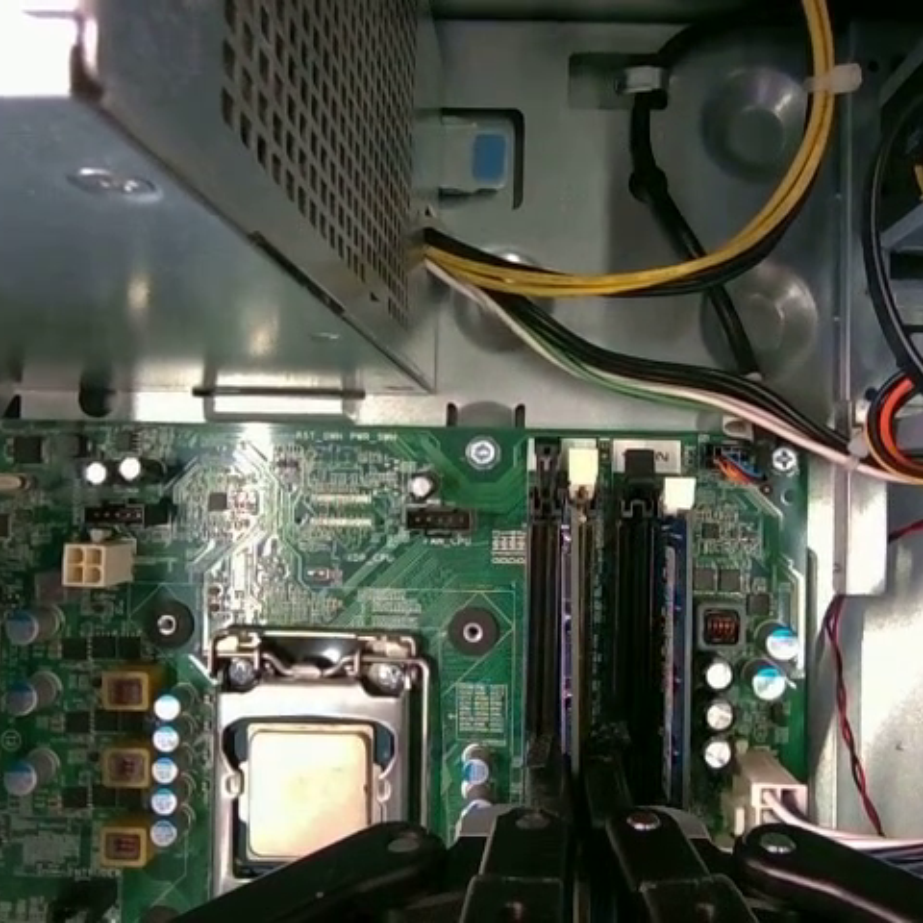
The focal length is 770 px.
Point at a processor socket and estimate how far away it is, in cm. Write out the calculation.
Position in the image: (306, 797)
Opposite edges: (245, 793), (372, 793)
Size in the image = 372 - 245 = 127 px
Real size ~ 3.0 cm
Distance from the camera = focal length * real size / size in the image = 770 * 3.0 / 127 = 18.2 cm
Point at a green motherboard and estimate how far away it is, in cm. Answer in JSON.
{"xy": [110, 575], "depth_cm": 17.7}
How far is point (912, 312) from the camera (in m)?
0.190
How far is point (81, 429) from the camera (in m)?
0.188
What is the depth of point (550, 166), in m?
0.197
